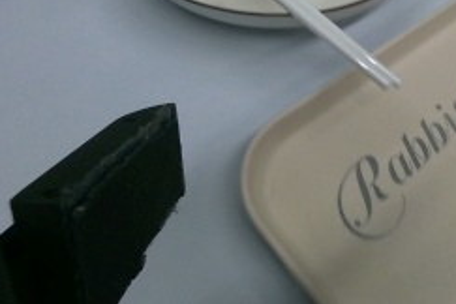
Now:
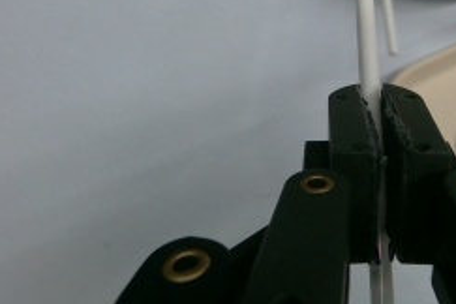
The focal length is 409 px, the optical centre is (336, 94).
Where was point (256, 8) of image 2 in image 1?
[107, 85]
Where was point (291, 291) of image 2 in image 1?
on the gripper
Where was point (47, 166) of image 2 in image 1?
out of view
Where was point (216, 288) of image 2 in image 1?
on the gripper
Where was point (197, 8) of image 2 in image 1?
[40, 99]
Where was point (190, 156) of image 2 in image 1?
hidden
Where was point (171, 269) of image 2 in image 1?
on the gripper
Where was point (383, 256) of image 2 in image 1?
on the gripper
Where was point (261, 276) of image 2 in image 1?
on the gripper
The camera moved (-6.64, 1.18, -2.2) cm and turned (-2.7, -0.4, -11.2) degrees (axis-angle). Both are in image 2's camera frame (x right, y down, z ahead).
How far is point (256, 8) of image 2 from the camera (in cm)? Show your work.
Same point in image 1: (107, 85)
Lens distortion: small
Without the rotation = (107, 85) rotated by (2.7, 0.4, 11.2) degrees = (118, 22)
Parallax in x = 118 - 256 = -138 px
Pixels from centre = 118 - 336 = -218 px
Depth = (focal length × move right - pixels from centre × move ahead) / parallax = (409 × (-6.64) - (-218) × (-2.2)) / (-138) = (-2715.76 - 479.6) / (-138) = -3195.36 / (-138) = 23.2 cm
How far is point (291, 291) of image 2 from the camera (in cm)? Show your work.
Same point in image 1: it moves with the camera, so can't triangulate
Estimated depth ≈ 5.1 cm
